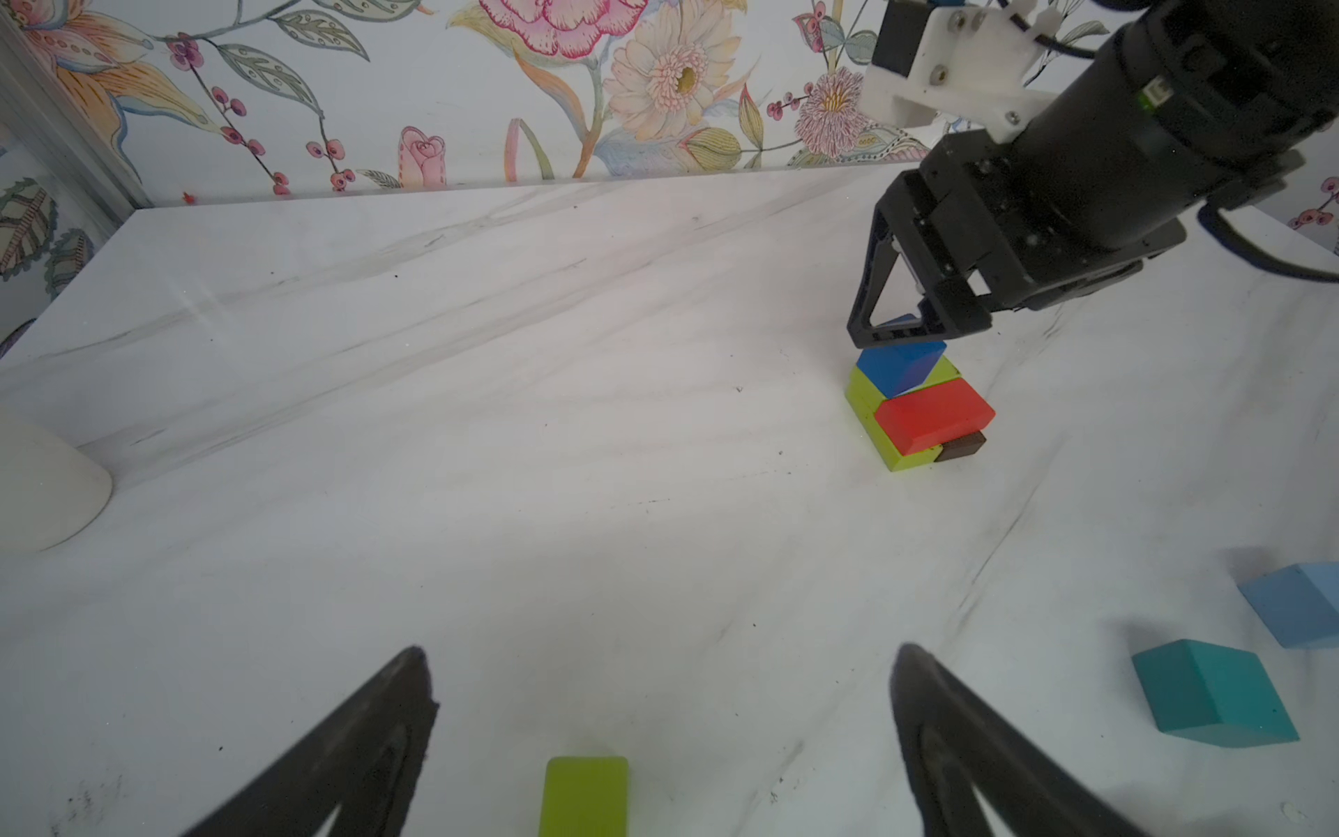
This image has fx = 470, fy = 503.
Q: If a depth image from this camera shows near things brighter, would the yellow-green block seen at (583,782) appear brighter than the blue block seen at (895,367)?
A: yes
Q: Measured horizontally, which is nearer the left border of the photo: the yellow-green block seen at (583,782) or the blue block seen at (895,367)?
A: the yellow-green block
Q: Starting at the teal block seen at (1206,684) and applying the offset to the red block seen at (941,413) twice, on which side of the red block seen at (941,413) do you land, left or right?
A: left
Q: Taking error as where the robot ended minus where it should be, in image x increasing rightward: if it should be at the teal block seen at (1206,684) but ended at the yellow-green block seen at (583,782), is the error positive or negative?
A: negative
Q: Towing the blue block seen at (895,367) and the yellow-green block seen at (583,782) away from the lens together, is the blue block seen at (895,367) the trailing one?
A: no
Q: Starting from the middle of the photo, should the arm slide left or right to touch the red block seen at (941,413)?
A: right
